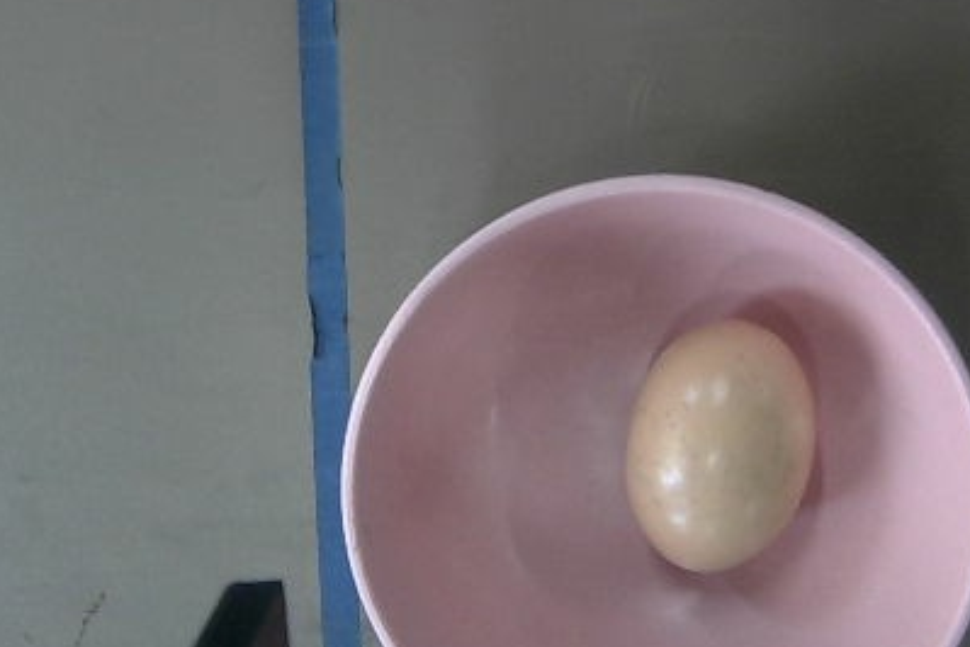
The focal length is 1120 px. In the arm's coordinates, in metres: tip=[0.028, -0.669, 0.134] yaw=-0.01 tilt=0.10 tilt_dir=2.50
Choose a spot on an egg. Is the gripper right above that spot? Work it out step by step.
Egg: pixel (720, 434)
Going straight down, the gripper lands at: (624, 418)
Error right in the picture ≈ 0.022 m
Error up in the picture ≈ 0.000 m
Picture right, in the arm's axes = (cos(yaw), sin(yaw)) = (cos(-0.01), sin(-0.01)) = (1.000, -0.010)
Picture up, in the arm's axes = (-sin(yaw), cos(yaw)) = (0.010, 1.000)
Move = error right × picture right + error up × picture up = 0.022 × (1.000, -0.010) + 0.000 × (0.010, 1.000) = (0.022, 0.000) m
Target = tip + move = (0.028, -0.669) + (0.022, 0.000) = (0.050, -0.669) m
Length of the move = √(0.022² + 0.000²) = 0.022 m
Lined up (within 0.02 m)? 0.022 ≥ 0.02, so no
